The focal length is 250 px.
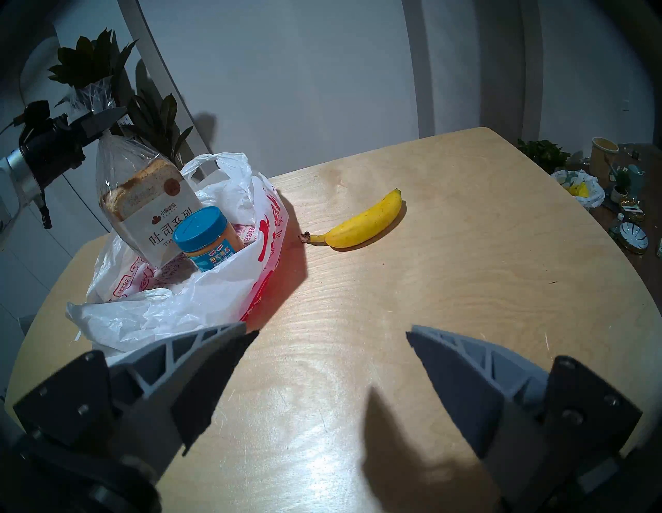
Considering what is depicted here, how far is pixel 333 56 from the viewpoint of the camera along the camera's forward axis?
1110 millimetres

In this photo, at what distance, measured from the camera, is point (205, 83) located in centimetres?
130.4

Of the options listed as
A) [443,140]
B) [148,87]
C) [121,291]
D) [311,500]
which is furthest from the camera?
[148,87]

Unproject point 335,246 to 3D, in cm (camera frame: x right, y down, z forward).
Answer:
(1.1, -1.4, 33.8)

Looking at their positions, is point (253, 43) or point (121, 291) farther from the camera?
point (253, 43)

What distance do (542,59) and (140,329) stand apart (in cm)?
198.0

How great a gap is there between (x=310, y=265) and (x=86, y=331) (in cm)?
29.4

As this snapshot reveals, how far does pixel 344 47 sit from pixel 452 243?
1260 millimetres

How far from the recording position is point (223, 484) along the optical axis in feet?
0.597

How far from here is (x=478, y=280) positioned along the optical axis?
255 millimetres

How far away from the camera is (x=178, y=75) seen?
1.254 metres

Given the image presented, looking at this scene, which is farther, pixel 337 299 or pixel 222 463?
pixel 337 299

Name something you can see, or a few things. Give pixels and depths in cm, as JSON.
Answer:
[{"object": "loaf", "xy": [143, 200], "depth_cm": 31.3}]

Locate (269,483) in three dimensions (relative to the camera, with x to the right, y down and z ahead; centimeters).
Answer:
(-4.7, 18.4, 17.7)

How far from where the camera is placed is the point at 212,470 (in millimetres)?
192

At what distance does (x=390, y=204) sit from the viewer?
0.335 metres

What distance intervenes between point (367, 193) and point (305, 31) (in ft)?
4.316

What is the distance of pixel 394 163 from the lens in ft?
1.542
